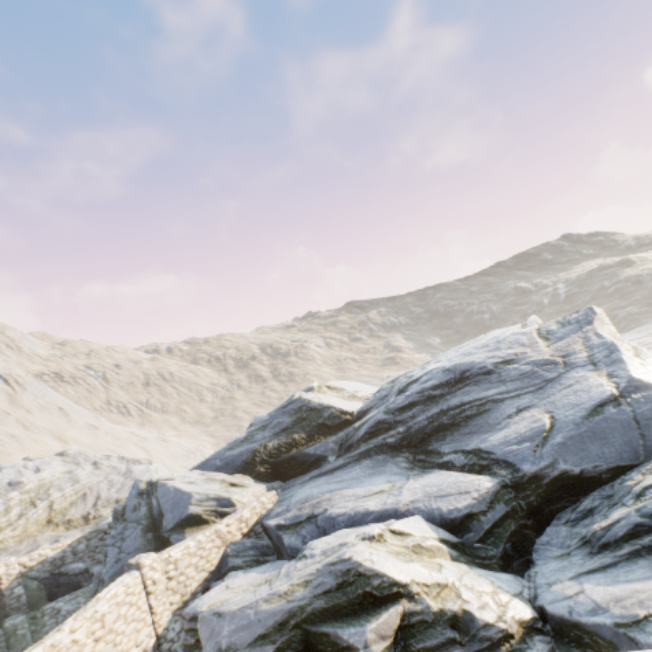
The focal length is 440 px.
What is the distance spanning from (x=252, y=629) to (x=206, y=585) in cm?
717

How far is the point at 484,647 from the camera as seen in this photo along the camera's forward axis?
774 cm

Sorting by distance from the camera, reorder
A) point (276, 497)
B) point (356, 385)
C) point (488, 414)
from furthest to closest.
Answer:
1. point (356, 385)
2. point (276, 497)
3. point (488, 414)

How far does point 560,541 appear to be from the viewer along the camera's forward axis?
33.2ft

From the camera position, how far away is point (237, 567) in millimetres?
14721

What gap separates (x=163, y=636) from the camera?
12.6m

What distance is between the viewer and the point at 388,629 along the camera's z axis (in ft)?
25.2

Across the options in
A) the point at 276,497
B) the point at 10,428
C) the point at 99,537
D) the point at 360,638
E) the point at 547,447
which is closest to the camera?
the point at 360,638

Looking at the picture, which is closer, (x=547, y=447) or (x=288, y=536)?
(x=547, y=447)

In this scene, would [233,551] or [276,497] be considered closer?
[233,551]

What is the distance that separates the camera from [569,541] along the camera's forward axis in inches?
392

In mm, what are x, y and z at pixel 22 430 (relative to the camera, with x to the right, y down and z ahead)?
(-45292, 16294, 68023)

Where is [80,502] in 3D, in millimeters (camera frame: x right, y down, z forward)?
(-14058, 10318, 25481)

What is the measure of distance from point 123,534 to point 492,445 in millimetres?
14407

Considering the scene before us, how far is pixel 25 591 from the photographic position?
58.1 ft

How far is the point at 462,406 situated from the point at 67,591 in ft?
60.0

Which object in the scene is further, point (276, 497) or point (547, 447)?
point (276, 497)

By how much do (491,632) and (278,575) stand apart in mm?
4932

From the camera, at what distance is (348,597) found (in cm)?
830

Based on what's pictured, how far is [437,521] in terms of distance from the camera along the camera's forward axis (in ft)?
35.2

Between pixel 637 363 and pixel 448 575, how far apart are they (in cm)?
919

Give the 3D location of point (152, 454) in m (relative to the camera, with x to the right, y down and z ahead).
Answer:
(-30.81, 23.56, 79.29)

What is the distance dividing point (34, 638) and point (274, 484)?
10551 millimetres
